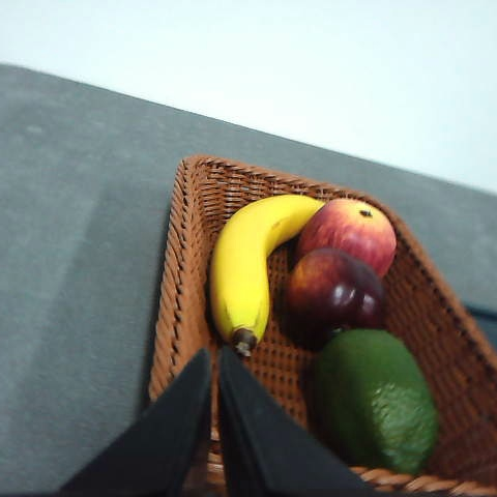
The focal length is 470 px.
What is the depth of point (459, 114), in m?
0.726
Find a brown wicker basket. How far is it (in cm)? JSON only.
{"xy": [177, 281], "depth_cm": 24.4}
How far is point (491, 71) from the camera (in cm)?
69.4
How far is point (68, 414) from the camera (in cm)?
23.3
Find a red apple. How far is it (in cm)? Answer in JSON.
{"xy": [349, 233], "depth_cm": 33.3}
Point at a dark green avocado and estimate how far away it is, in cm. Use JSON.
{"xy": [375, 400], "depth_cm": 22.3}
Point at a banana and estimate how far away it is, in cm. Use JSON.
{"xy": [247, 264], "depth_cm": 29.8}
